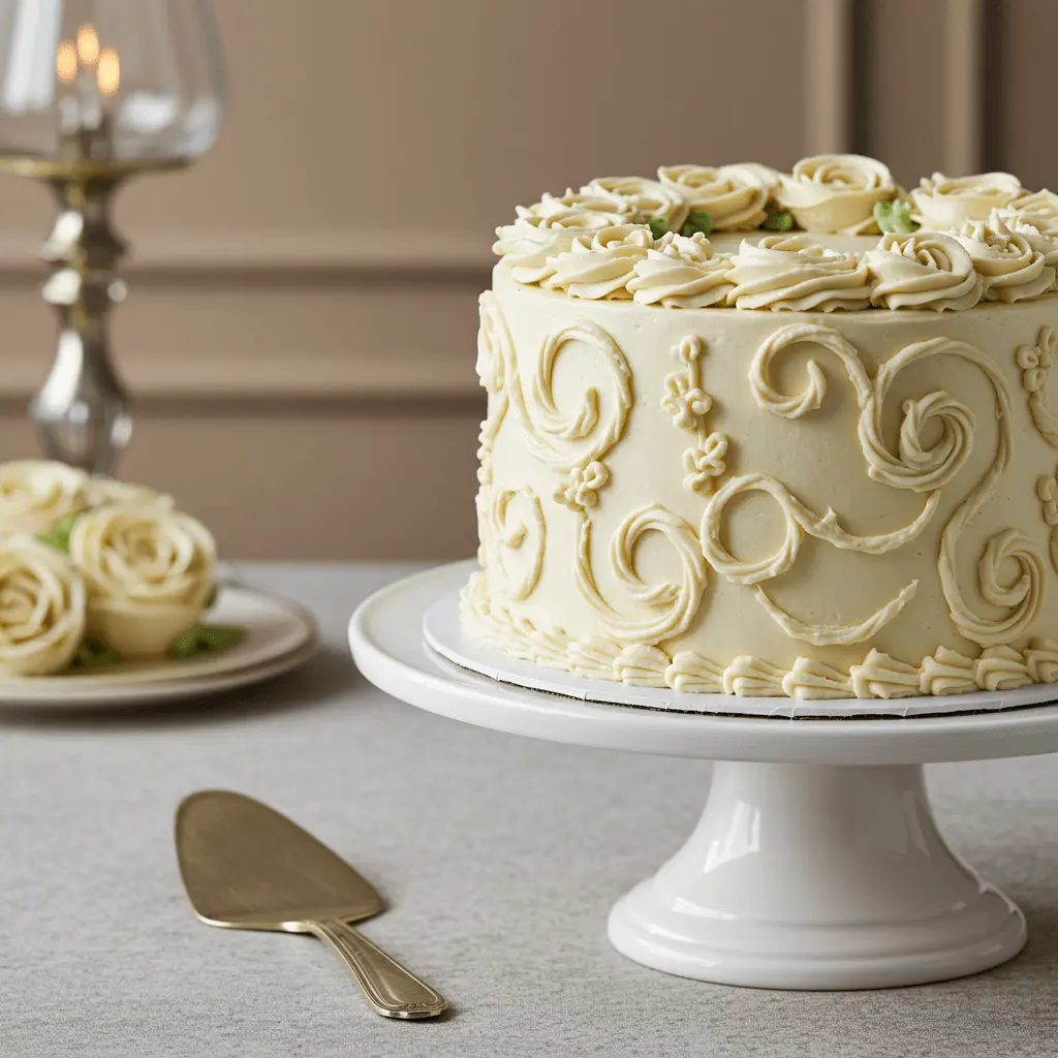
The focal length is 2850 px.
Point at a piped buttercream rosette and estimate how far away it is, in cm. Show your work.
Pixel: (143, 574)
Opposite edges: (132, 502), (156, 656)
Apparent size = √((156 - 132)² + (656 - 502)²) = 156 px
Physical size ≈ 6.1 cm
Depth = focal length · physical size / apparent size = 2850 · 6.1 / 156 = 111.4 cm
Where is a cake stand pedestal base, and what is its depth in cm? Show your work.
Pixel: (816, 887)
Opposite edges: (631, 890), (1019, 912)
Apparent size = √((1019 - 631)² + (912 - 890)²) = 389 px
Physical size ≈ 11.5 cm
Depth = focal length · physical size / apparent size = 2850 · 11.5 / 389 = 84.3 cm
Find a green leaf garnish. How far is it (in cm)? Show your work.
Pixel: (207, 641)
Opposite edges: (169, 649), (245, 630)
Apparent size = √((245 - 169)² + (649 - 630)²) = 78 px
Physical size ≈ 3.1 cm
Depth = focal length · physical size / apparent size = 2850 · 3.1 / 78 = 113.3 cm
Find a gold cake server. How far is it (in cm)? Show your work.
Pixel: (289, 892)
Opposite edges: (179, 807), (441, 1010)
Apparent size = √((441 - 179)² + (1010 - 807)²) = 331 px
Physical size ≈ 10.4 cm
Depth = focal length · physical size / apparent size = 2850 · 10.4 / 331 = 89.5 cm
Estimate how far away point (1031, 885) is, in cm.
90.2
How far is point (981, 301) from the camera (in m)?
0.810
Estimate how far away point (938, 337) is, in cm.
79.5
